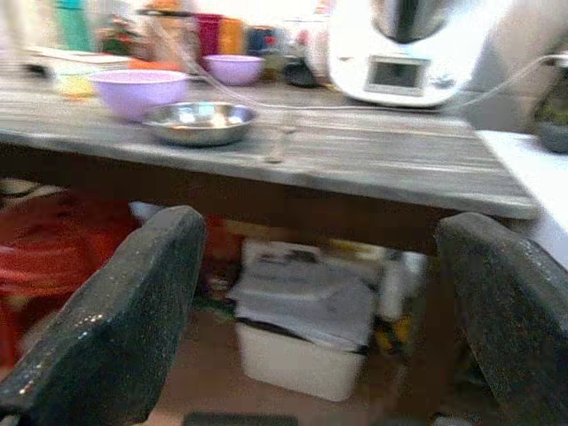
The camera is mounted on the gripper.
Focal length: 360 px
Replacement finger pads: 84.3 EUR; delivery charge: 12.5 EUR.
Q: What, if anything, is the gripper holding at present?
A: Nothing; it is empty.
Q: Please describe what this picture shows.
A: The picture shows a cluttered grey countertop with purple bowls, a metal bowl and a white appliance, with a white bin and red items beneath it and two dark gripper fingers in the foreground.
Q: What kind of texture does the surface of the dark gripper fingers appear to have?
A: The fingers appear to have a rough, speckled texture.
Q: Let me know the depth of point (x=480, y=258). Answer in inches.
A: 3.2
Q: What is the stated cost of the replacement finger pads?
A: The replacement finger pads cost 84.3 EUR.
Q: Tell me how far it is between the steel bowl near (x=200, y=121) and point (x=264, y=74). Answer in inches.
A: 19.2
